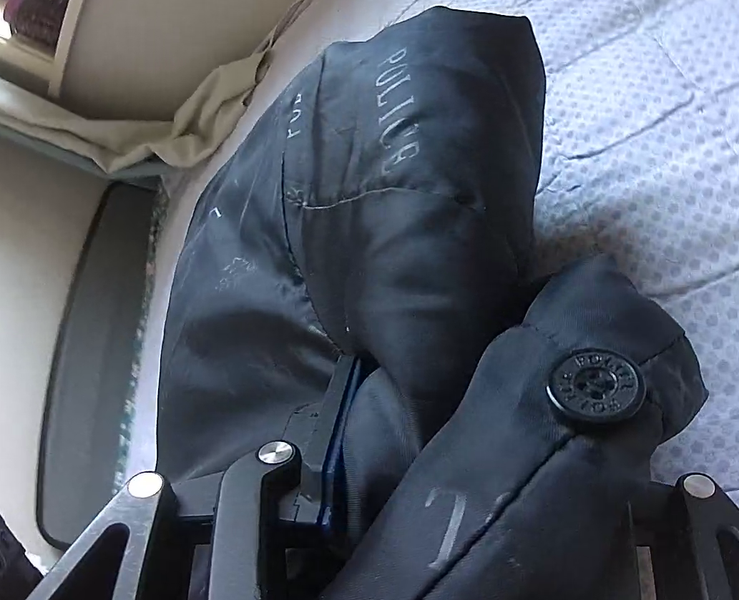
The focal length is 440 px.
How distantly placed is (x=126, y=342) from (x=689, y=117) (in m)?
1.280

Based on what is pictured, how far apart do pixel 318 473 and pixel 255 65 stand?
922mm

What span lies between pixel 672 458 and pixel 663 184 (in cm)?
10.3

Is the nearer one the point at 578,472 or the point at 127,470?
the point at 578,472

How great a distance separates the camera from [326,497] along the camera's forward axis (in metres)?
0.084

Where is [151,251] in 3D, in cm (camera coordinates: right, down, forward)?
(-67.1, -13.4, 122.4)

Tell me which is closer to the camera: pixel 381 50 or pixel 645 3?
pixel 381 50

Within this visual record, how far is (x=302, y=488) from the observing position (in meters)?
0.087

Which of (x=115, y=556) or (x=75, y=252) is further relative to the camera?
(x=75, y=252)

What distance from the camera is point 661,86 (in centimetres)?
14.6

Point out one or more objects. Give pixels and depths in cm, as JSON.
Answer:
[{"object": "dark garment", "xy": [395, 201], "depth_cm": 11.5}]

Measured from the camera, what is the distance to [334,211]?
125 mm

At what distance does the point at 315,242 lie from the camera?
127 millimetres

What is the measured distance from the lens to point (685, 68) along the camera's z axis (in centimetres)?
13.6

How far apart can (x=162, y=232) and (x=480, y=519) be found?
1293 millimetres

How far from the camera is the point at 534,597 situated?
54mm

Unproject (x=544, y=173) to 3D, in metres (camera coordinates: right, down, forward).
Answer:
(0.085, -0.061, 0.195)

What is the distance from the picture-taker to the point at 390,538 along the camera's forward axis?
0.069 meters
